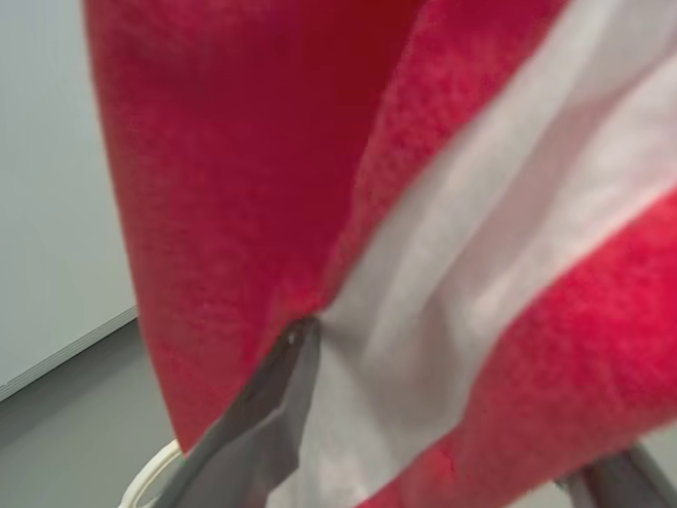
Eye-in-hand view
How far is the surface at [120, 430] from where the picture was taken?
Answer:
about 23.6 inches
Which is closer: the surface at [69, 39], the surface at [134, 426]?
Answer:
the surface at [69, 39]
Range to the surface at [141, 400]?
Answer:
about 24.9 inches
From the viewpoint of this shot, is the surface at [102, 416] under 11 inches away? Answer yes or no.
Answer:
no
